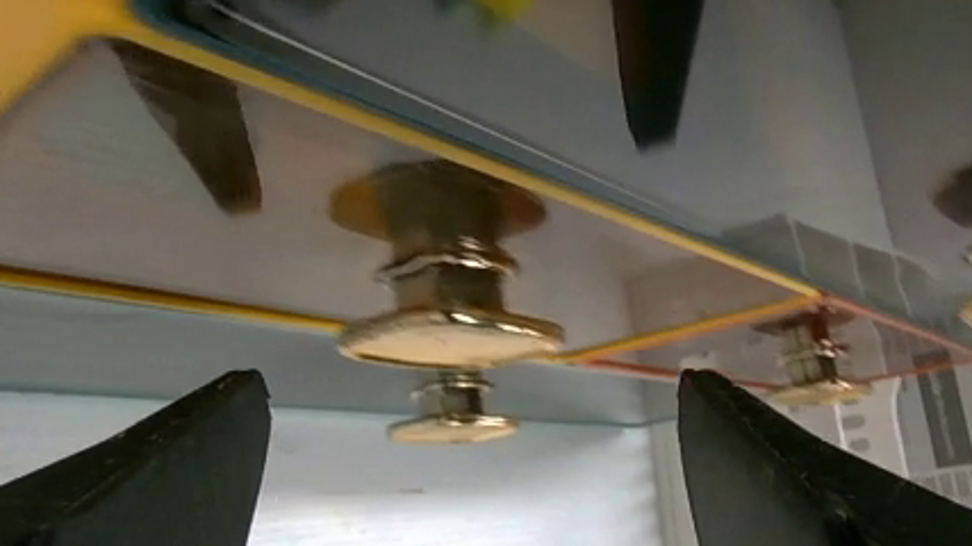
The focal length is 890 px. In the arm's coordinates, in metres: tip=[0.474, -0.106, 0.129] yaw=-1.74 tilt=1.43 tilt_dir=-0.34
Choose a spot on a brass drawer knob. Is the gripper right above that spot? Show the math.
Brass drawer knob: at (445, 333)
Spot straight below the gripper: (115, 496)
Error right in the image ≈ -0.013 m, after correcting for the viewing angle (in raw pixels, the point is right of the landing spot)
Error up in the image ≈ 0.004 m
Image right, in the arm's axes = (cos(yaw), sin(yaw)) = (cos(-1.74), sin(-1.74)) = (-0.168, -0.986)
Image up, in the arm's axes = (-sin(yaw), cos(yaw)) = (0.986, -0.168)
Move = error right × image right + error up × image up = -0.013 × (-0.168, -0.986) + 0.004 × (0.986, -0.168) = (0.006, 0.012) m
Goal = tip + move = (0.474, -0.106) + (0.006, 0.012) = (0.480, -0.094) m
Length of the move = √(0.006² + 0.012²) = 0.013 m
Lined up (within 0.02 m)? 0.013 < 0.02, so yes
